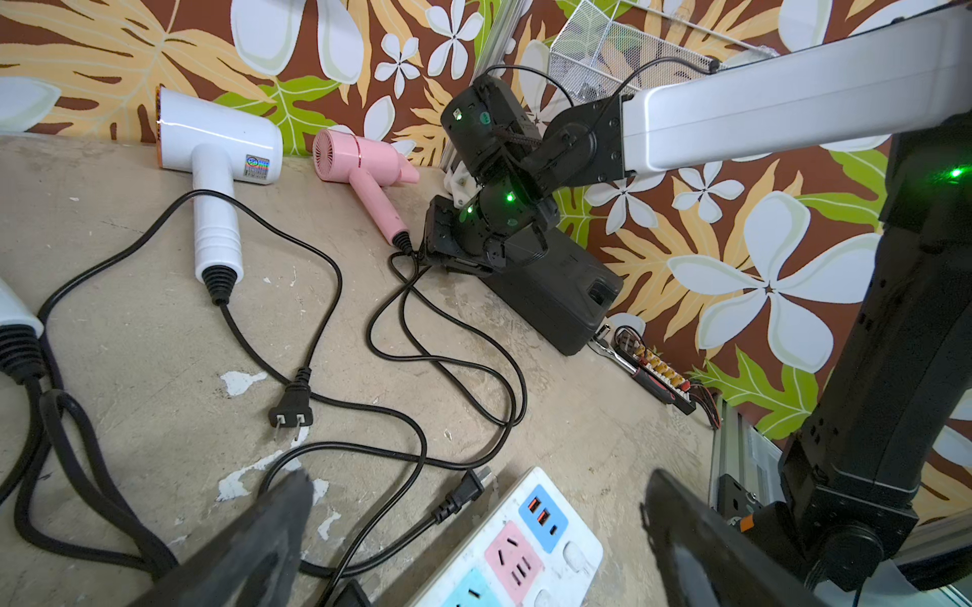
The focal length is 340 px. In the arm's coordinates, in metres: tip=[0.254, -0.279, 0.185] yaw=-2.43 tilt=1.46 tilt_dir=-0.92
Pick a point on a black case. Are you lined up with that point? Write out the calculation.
Black case: pixel (557, 294)
Going straight down, the gripper lands: below the image
Error right in the image ≈ 0.162 m
Error up in the image ≈ 0.335 m
Image right, in the arm's axes = (cos(yaw), sin(yaw)) = (cos(-2.43), sin(-2.43)) = (-0.757, -0.653)
Image up, in the arm's axes = (-sin(yaw), cos(yaw)) = (0.653, -0.757)
Move = error right · image right + error up · image up = 0.162 · (-0.757, -0.653) + 0.335 · (0.653, -0.757) = (0.096, -0.359) m
Target = tip + move = (0.254, -0.279) + (0.096, -0.359) = (0.350, -0.638) m
Length of the move = √(0.096² + (-0.359)²) = 0.372 m
Lined up (within 0.02 m)? 0.372 ≥ 0.02, so no
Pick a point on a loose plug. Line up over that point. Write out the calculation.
Loose plug: pixel (462, 491)
Going straight down, the gripper lands: below the image
Error right in the image ≈ 0.055 m
Error up in the image ≈ 0.083 m
Image right, in the arm's axes = (cos(yaw), sin(yaw)) = (cos(-2.43), sin(-2.43)) = (-0.757, -0.653)
Image up, in the arm's axes = (-sin(yaw), cos(yaw)) = (0.653, -0.757)
Move = error right · image right + error up · image up = 0.055 · (-0.757, -0.653) + 0.083 · (0.653, -0.757) = (0.013, -0.099) m
Target = tip + move = (0.254, -0.279) + (0.013, -0.099) = (0.267, -0.378) m
Length of the move = √(0.013² + (-0.099)²) = 0.100 m
Lined up before the move (within 0.02 m)? 0.100 ≥ 0.02, so no
